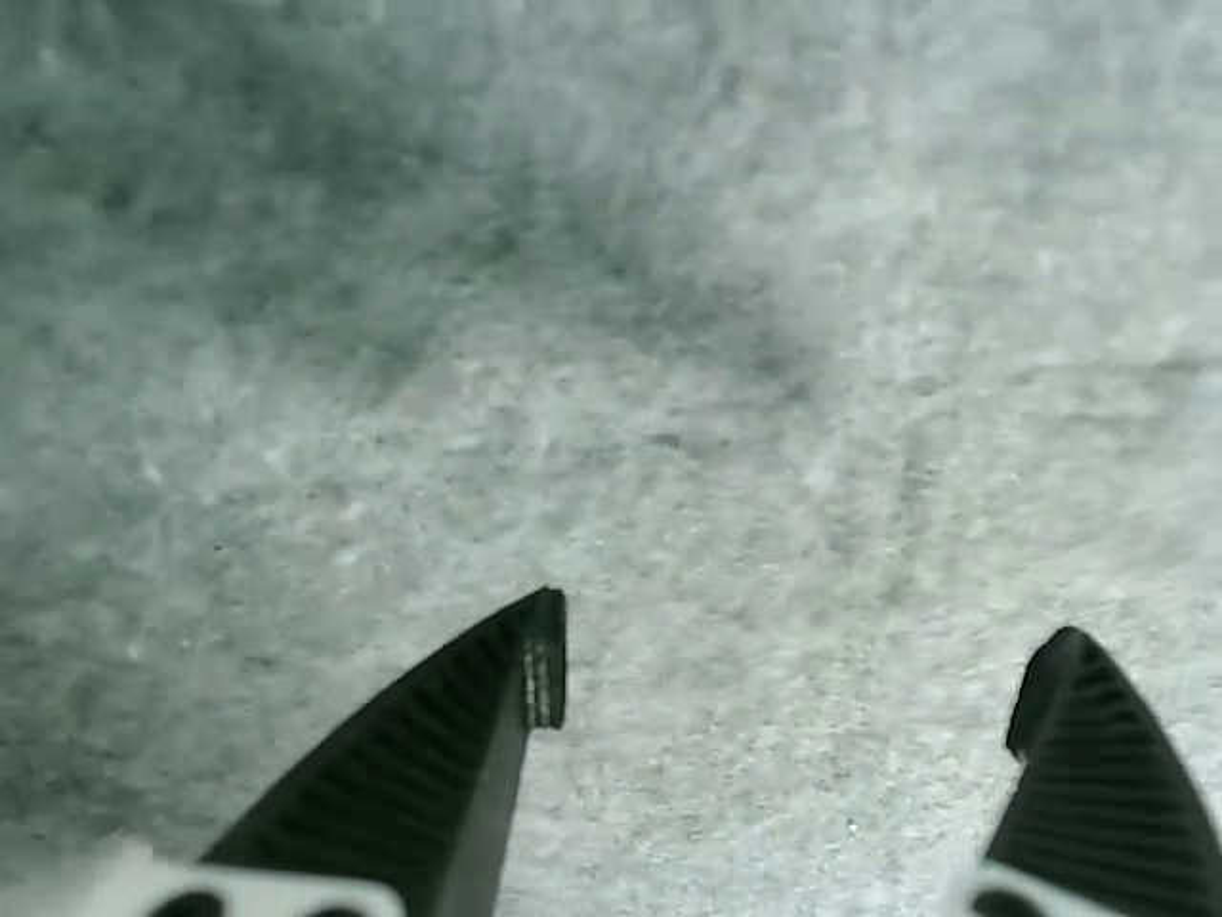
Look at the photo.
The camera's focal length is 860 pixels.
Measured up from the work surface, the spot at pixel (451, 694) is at 59 millimetres.
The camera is 131 millimetres above the work surface.
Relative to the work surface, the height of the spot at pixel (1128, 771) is 71 millimetres.
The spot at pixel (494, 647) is 50 millimetres above the work surface.
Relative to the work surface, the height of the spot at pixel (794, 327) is 0 millimetres.
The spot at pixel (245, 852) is 82 millimetres above the work surface.
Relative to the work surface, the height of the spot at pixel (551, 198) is 0 millimetres.
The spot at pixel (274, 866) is 83 millimetres above the work surface.
